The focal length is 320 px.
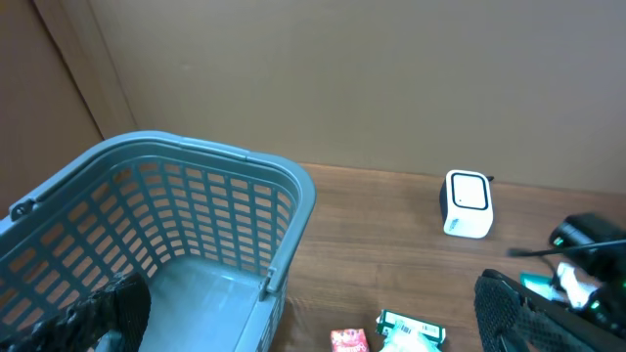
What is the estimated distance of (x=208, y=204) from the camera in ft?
1.532

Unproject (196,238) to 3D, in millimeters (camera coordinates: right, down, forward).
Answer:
(-210, 109, 563)

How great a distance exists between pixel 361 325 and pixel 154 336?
33.7 cm

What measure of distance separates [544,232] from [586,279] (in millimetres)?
204

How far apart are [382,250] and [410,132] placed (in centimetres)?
28.4

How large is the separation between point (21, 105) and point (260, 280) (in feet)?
1.838

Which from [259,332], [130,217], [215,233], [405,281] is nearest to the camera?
[259,332]

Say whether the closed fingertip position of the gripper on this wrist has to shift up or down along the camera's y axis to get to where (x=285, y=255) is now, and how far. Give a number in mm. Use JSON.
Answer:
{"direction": "down", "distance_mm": 38}

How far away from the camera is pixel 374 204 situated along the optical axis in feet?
2.402

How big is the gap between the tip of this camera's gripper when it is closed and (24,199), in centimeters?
37.0

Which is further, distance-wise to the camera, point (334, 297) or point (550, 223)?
point (550, 223)

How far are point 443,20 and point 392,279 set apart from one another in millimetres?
481

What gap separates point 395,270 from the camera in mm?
604

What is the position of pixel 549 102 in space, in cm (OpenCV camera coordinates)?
(47.8, -15.2, 63.9)

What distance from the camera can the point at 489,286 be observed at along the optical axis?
0.084 meters

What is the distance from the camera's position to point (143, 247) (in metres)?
0.571

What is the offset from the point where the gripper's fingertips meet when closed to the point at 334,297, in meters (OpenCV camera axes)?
(0.036, 0.180, 0.465)

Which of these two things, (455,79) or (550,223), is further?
(550,223)

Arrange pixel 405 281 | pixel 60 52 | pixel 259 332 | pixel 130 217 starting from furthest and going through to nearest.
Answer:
pixel 60 52
pixel 405 281
pixel 130 217
pixel 259 332

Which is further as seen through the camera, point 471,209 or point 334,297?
point 471,209

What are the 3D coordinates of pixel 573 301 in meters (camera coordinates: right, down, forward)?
(0.371, 0.179, 0.449)

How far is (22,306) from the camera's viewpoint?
0.356m

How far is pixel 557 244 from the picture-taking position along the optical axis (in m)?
0.439

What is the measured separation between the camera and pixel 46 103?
2.117 feet

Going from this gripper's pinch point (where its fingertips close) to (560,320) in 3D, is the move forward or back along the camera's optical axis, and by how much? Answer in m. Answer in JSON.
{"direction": "back", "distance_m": 0.027}

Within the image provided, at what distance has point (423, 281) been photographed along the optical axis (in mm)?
587

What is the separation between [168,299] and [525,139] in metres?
0.800
